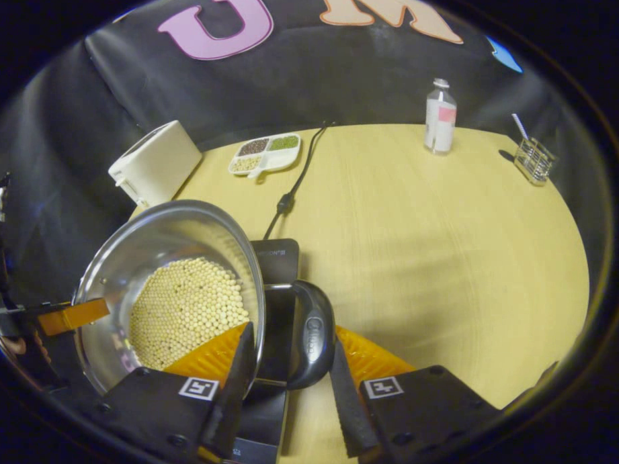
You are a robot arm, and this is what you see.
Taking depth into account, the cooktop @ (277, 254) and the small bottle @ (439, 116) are 410 mm apart.
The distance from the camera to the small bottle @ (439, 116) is 302 mm.
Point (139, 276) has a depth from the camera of 229 mm.
